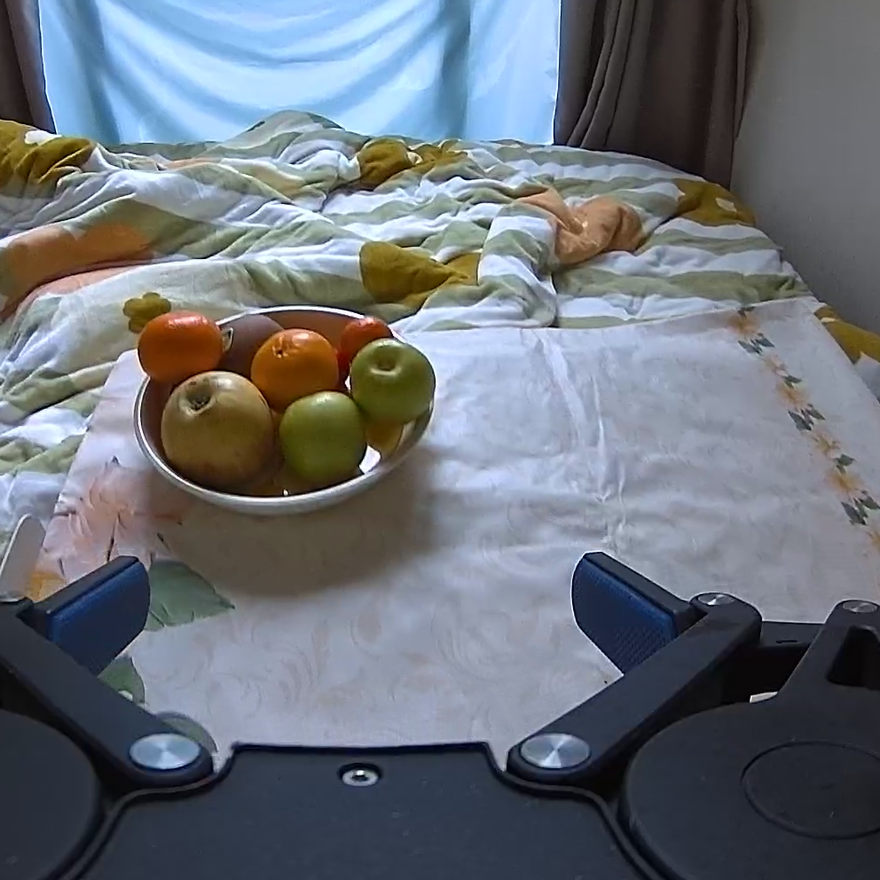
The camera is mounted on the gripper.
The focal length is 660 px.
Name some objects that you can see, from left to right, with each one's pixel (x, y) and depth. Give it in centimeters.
- orange fruit: [173, 348]; 40.4 cm
- green apple: [217, 428]; 36.3 cm
- orange fruit: [292, 365]; 39.9 cm
- green apple: [323, 439]; 37.3 cm
- orange fruit: [357, 333]; 43.9 cm
- green apple: [391, 381]; 37.5 cm

